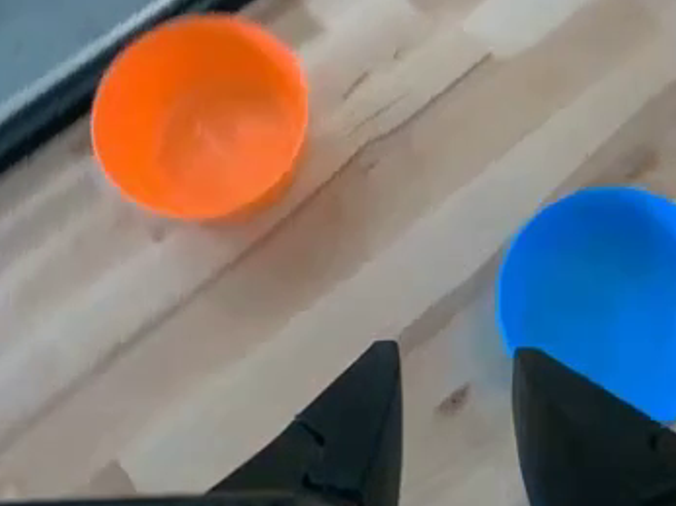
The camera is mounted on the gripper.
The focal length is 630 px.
distance from fingertips to the blue bowl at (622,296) (centimeters): 26.9
